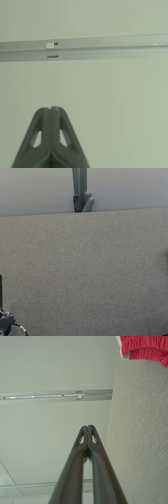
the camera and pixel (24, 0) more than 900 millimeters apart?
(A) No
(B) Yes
A
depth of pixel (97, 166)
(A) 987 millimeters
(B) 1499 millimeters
A
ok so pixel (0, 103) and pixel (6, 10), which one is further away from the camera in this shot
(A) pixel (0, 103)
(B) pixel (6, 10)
A
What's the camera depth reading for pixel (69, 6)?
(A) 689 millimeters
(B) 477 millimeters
A
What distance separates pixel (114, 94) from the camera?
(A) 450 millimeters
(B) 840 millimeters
B
